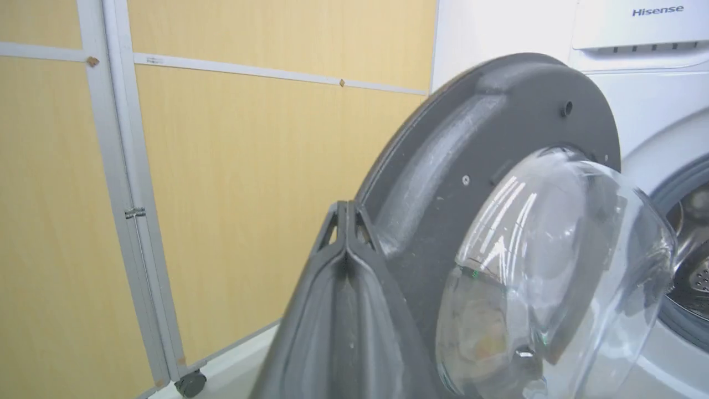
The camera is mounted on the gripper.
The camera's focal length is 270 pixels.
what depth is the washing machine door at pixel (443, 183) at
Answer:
Roughly 7.6 inches.
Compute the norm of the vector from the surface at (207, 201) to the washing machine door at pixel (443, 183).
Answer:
About 22.2 inches.
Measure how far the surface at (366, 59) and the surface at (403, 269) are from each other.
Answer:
Close to 32.5 inches.
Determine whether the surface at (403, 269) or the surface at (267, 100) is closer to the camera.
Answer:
Pretty sure it's the surface at (403, 269).
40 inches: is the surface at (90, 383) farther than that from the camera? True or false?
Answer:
false
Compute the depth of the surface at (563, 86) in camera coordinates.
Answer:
I'd say 9.3 inches.
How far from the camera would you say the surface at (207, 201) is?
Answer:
About 23.7 inches.
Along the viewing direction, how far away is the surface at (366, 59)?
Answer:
The surface at (366, 59) sits about 33.8 inches away.
